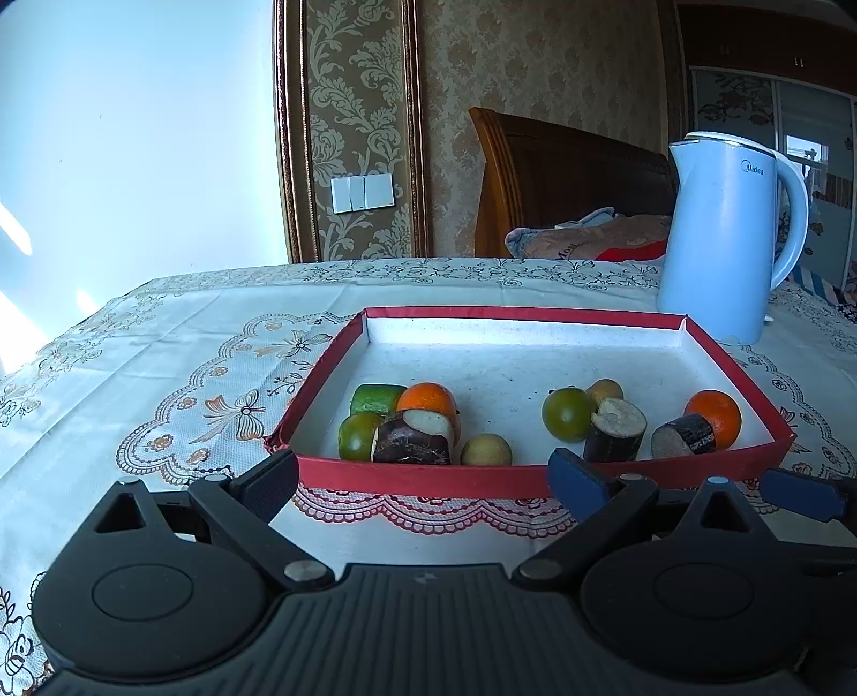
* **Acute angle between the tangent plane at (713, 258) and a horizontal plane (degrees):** 81 deg
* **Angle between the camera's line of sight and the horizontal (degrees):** 27 deg
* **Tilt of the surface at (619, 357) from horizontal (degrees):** 2 deg
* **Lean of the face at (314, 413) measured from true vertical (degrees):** 31 deg
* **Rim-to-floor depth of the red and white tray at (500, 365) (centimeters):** 3.1cm
